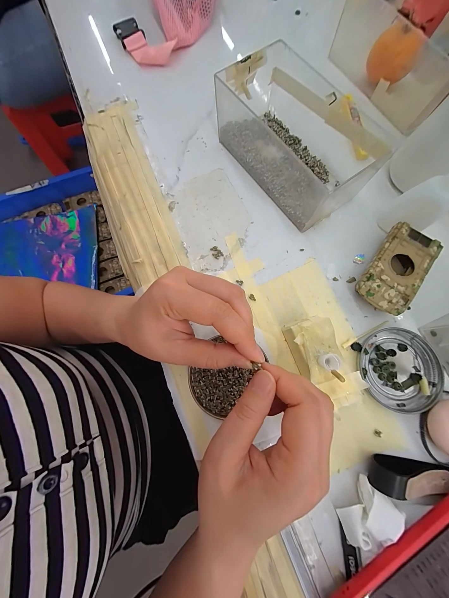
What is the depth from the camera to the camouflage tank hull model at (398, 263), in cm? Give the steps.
Edge pixels: (419, 232), (375, 308)
True size across the view ≈ 9.6 cm
Apparent size = sqrt((419 - 375)^2 + (308 - 232)^2) = 88 px
Focal length ≈ 210 px
Depth = focal length * true size / apparent size = 210 * 9.6 / 88 = 22.9 cm
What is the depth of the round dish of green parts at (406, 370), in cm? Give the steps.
Edge pixels: (401, 328), (401, 413)
True size across the view ≈ 8.6 cm
Apparent size = 413 - 328 = 85 px
Depth = focal length * true size / apparent size = 210 * 8.6 / 85 = 21.2 cm
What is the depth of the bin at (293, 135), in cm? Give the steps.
Edge pixels: (234, 62), (354, 197)
True size across the view ≈ 20.9 cm
Apparent size = sqrt((354 - 234)^2 + (197 - 62)^2) = 181 px
Depth = focal length * true size / apparent size = 210 * 20.9 / 181 = 24.2 cm
